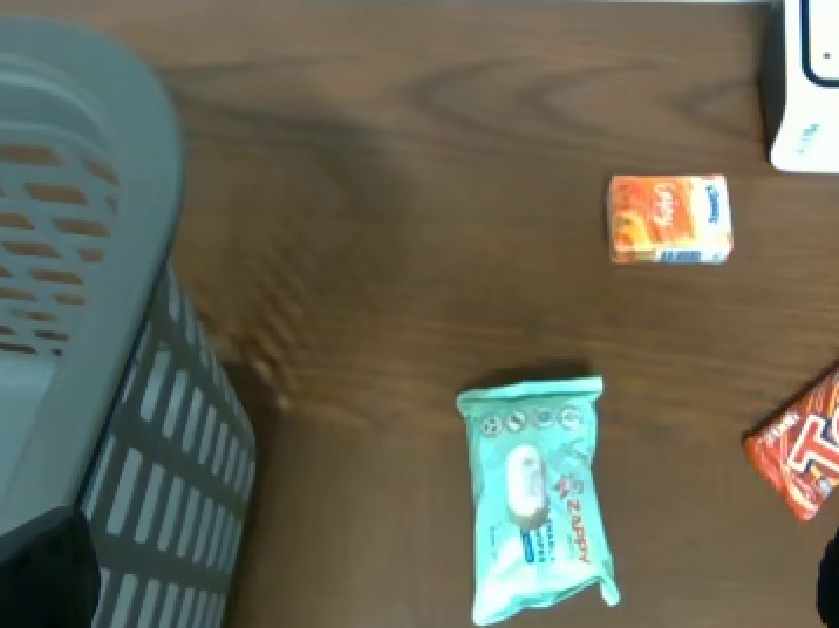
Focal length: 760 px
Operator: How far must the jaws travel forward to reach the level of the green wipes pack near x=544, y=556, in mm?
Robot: 221 mm
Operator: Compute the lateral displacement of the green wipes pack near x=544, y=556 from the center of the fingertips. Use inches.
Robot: right 1.9 in
